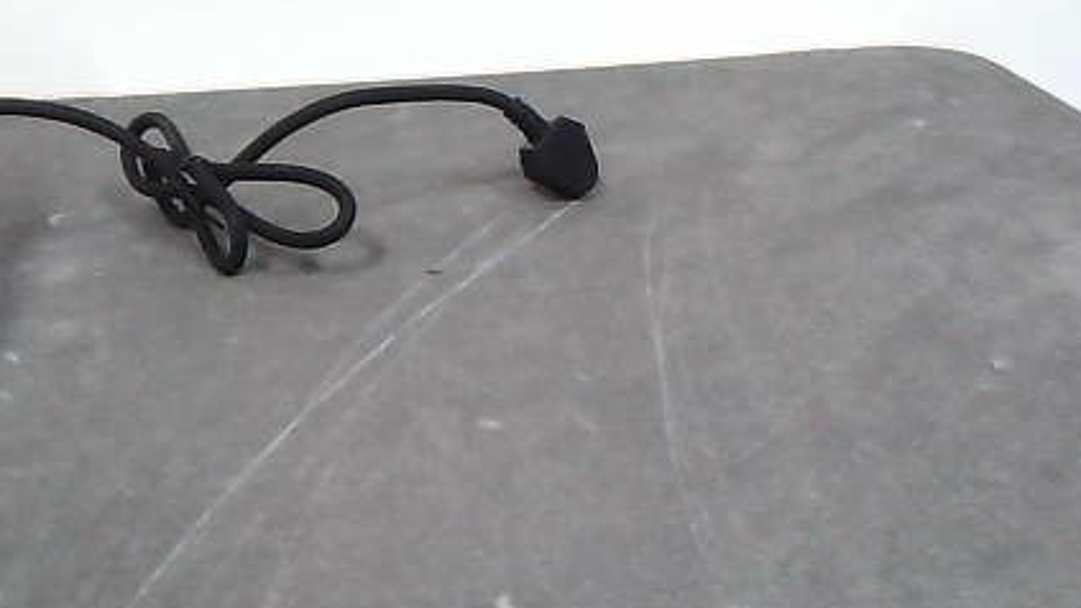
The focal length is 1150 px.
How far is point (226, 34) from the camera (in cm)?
69.8
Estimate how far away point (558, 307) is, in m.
0.461
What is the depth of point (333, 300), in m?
0.472
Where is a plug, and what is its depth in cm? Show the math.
Pixel: (560, 164)
Opposite edges: (539, 135), (589, 190)
Size in pixels = sqrt((589 - 539)^2 + (190 - 135)^2) = 74 px
Real size: about 3.5 cm
Distance = focal length * real size / size in pixels = 1150 * 3.5 / 74 = 54.4 cm
